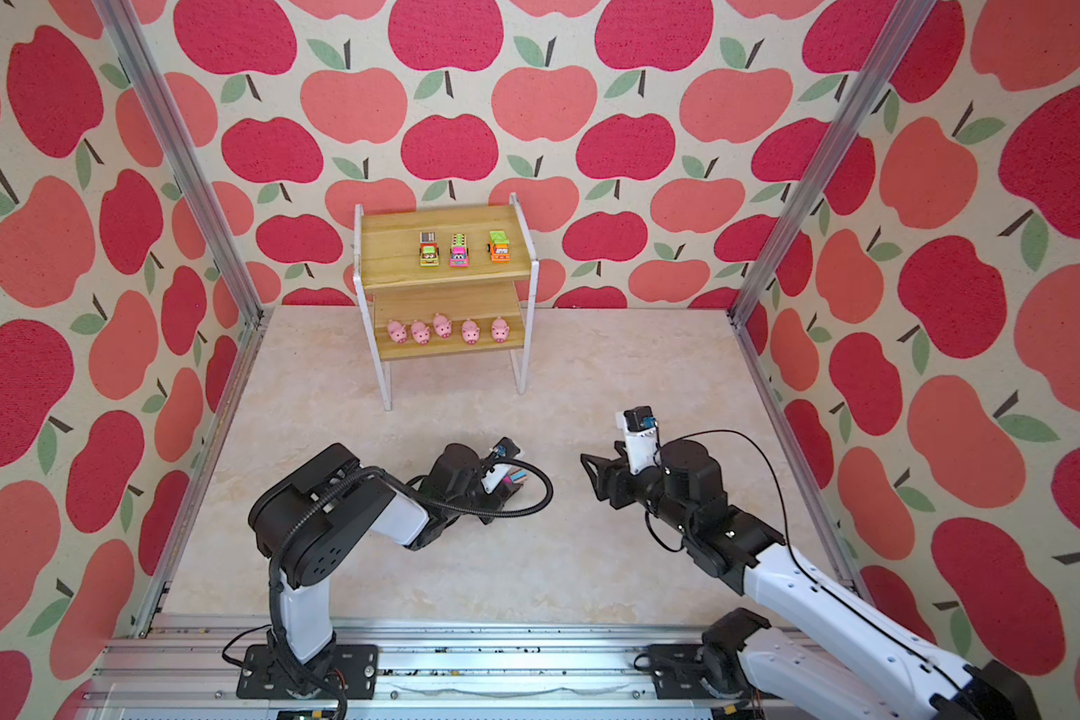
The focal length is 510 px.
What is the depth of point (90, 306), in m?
0.743
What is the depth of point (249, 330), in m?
1.261
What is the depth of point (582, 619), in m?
0.806
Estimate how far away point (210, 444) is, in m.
1.063
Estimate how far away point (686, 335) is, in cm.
119.4
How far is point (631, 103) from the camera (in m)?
0.911
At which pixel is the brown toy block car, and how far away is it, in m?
(429, 251), 0.821 m
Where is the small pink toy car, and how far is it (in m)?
(459, 258), 0.824 m
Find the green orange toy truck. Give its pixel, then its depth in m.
(498, 248), 0.832 m
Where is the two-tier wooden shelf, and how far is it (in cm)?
(432, 285), 81.6 cm
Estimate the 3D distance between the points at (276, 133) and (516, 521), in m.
0.833
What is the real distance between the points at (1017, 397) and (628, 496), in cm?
48.3
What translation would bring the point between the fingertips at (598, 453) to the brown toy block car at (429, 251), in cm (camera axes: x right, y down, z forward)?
-27.4, -32.7, -0.6
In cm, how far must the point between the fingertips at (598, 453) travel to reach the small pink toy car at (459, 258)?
38.8
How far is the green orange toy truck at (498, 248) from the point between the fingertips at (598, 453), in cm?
37.2
